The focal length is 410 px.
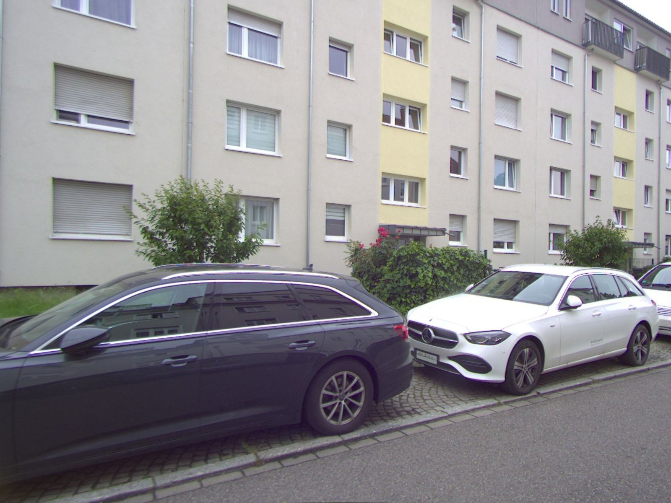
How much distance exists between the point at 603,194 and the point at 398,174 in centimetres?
1398

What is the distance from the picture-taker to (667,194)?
87.3 ft

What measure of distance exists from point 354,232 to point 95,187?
7.91 meters

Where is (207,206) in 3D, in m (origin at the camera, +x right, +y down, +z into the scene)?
(-2.98, -1.02, 9.73)

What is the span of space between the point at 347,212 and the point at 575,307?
9715 millimetres

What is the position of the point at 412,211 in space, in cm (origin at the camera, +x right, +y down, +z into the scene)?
(300, -147, 1592)

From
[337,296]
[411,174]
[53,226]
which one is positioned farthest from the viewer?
[411,174]

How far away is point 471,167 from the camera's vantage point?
17.5m

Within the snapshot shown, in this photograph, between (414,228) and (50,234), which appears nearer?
(50,234)

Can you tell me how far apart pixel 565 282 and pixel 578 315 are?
0.47 metres

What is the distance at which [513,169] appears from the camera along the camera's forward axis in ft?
62.6

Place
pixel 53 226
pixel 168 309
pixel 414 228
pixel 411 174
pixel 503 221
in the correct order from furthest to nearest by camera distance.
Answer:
pixel 503 221, pixel 411 174, pixel 414 228, pixel 53 226, pixel 168 309

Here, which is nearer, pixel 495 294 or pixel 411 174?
pixel 495 294

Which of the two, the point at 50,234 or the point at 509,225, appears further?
the point at 509,225

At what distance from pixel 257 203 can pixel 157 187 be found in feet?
14.1

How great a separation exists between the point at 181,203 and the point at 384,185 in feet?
35.6

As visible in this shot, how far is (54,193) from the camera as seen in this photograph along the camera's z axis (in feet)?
34.8

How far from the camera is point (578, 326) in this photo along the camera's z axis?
548 cm

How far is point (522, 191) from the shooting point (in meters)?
19.1

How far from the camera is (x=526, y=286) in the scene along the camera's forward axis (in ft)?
22.9

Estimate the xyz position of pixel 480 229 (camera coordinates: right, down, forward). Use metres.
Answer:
(6.29, -0.94, 17.74)

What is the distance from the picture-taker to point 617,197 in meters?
23.2

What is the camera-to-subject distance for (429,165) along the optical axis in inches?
642
